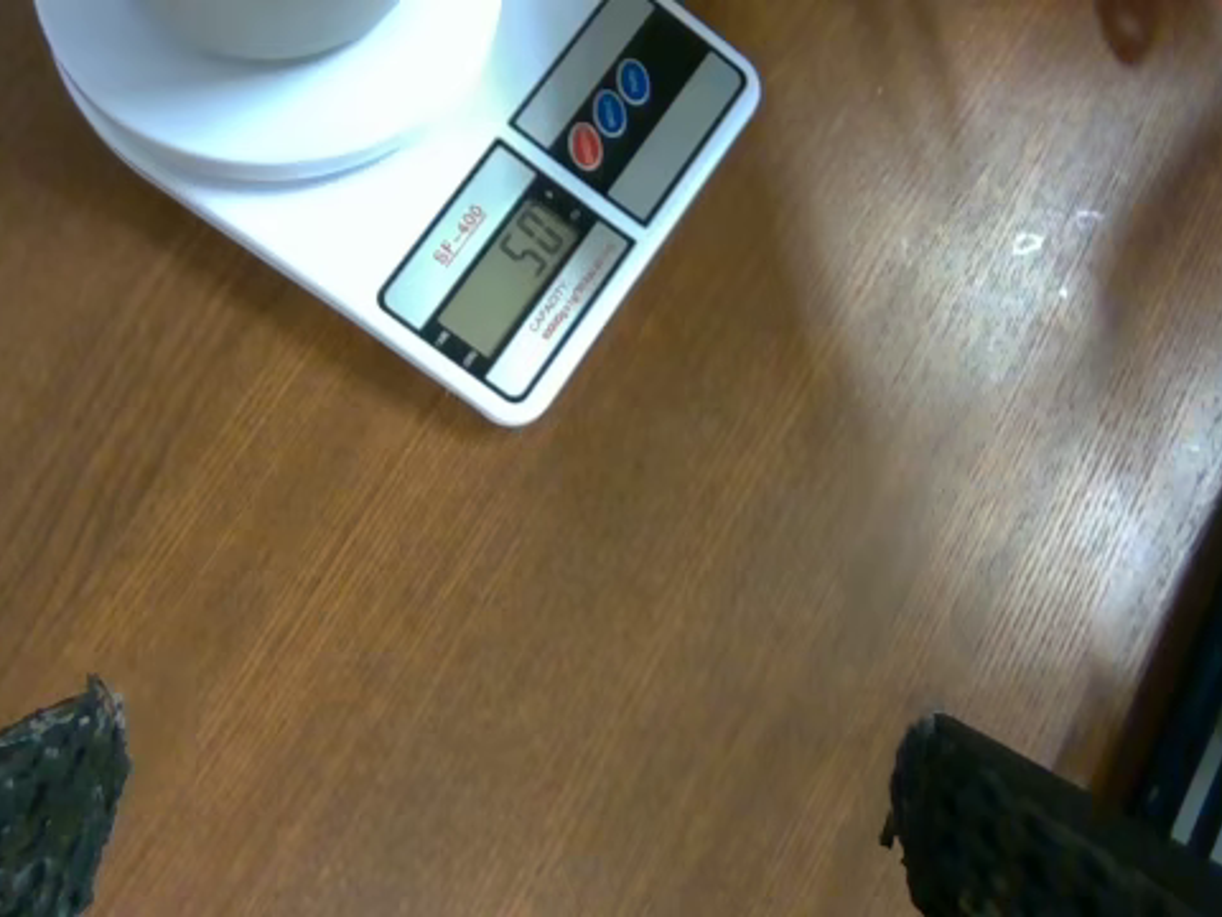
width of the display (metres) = 0.021
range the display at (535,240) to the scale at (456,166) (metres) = 0.034
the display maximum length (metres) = 0.050
